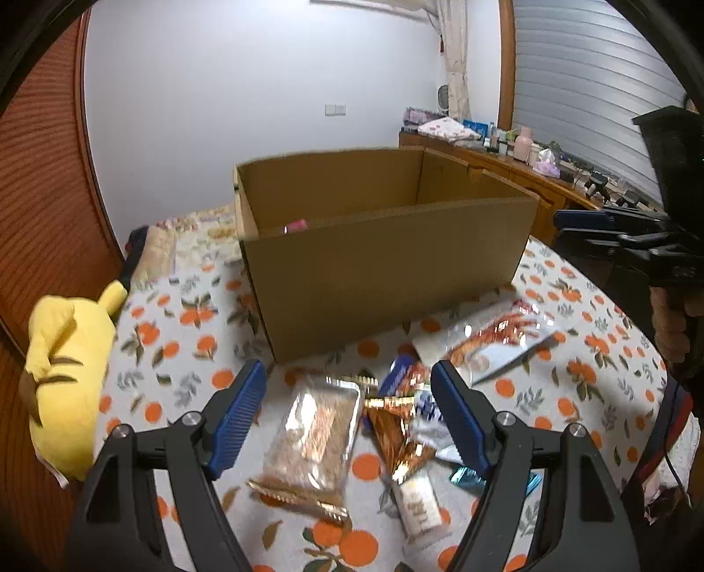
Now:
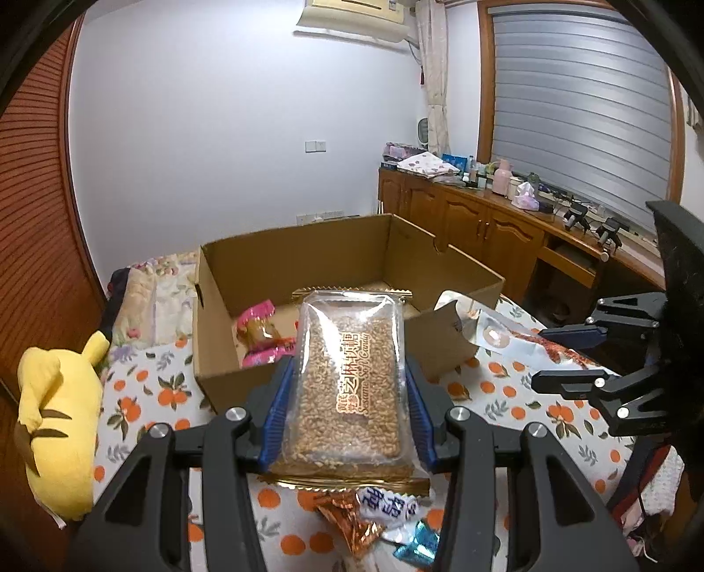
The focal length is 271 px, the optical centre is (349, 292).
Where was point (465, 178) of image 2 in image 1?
[486, 144]
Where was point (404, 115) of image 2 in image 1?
[423, 82]
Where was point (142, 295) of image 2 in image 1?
[161, 249]
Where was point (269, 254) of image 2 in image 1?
[304, 177]
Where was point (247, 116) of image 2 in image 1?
[266, 81]
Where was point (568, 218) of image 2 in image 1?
[588, 187]
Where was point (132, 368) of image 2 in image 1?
[153, 295]
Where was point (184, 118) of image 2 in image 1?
[201, 84]
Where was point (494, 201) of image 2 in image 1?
[515, 166]
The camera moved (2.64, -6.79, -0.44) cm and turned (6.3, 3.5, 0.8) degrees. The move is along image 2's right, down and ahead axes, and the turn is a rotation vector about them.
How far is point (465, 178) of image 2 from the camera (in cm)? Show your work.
Match in image 1: (486, 144)
Lens distortion: too large to triangulate
Depth by eye ≈ 163.3 cm
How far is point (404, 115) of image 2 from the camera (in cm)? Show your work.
Match in image 1: (423, 82)
Lens distortion: too large to triangulate
Depth by eye ≈ 201.5 cm
